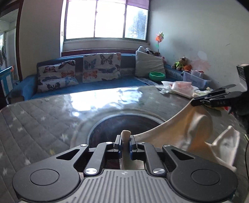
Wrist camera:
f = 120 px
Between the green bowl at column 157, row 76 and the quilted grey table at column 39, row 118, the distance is 1.68 m.
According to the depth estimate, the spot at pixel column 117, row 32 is 2.35 m from the camera.
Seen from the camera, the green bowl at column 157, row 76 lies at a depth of 1.70 m.
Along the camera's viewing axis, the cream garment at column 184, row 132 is 0.25 m out.
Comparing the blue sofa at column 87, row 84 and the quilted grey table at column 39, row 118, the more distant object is the blue sofa.
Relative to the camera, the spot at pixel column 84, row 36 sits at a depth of 2.11 m.
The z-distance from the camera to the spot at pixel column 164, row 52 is 2.26 m.
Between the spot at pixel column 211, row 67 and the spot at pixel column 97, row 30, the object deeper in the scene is the spot at pixel column 97, row 30.
